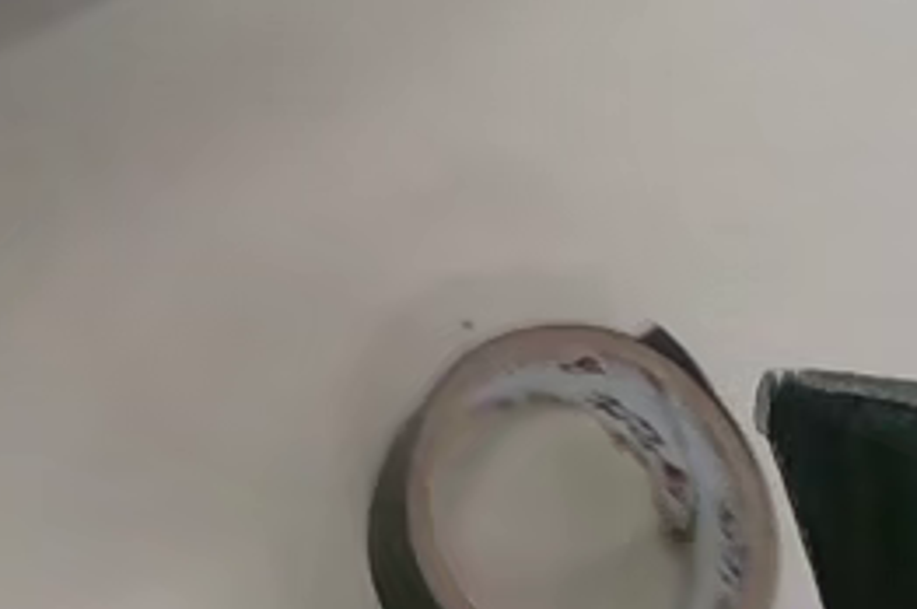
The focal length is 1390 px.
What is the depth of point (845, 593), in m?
0.095
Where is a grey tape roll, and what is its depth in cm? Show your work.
Position in the image: (635, 383)
Opposite edges: (369, 523), (775, 523)
Span in pixels = 775 - 369 = 406 px
True span ≈ 5.5 cm
Distance = focal length · true span / span in pixels = 1390 · 5.5 / 406 = 18.8 cm
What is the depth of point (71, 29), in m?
0.206
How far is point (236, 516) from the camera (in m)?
0.181
